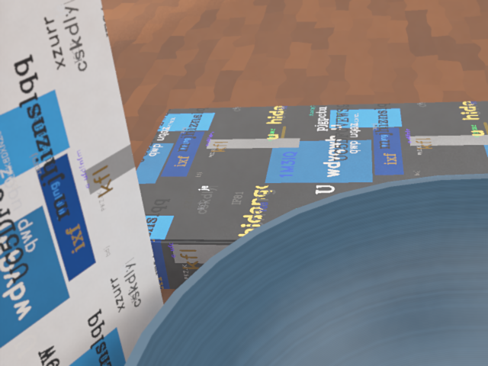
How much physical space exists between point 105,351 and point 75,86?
7.5 cm

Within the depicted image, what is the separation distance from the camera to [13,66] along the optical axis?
0.140 meters

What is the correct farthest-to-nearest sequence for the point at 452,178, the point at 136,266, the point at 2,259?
1. the point at 452,178
2. the point at 136,266
3. the point at 2,259

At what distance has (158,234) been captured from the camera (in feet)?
0.922

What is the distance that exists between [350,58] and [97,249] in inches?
14.01

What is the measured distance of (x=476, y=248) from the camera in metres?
0.228

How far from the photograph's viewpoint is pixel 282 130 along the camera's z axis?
350 mm

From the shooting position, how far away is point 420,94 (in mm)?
430

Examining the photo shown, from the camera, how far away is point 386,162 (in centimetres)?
31.3

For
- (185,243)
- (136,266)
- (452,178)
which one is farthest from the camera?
(185,243)

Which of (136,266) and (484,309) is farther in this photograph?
(484,309)

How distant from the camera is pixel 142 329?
195 millimetres

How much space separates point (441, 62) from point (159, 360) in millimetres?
359

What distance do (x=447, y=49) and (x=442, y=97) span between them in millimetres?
81

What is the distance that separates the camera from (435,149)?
0.319 meters

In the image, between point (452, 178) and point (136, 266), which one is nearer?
point (136, 266)

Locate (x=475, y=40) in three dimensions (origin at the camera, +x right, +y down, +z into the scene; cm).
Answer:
(17.0, -10.5, 49.9)

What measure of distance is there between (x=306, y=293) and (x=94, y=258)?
0.077 meters

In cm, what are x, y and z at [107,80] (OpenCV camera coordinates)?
(-3.2, -2.4, 16.1)

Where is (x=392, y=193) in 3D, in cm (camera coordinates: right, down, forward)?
(4.9, 0.3, 22.3)

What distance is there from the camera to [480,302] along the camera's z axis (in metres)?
0.228

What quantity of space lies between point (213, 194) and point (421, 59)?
24.0cm
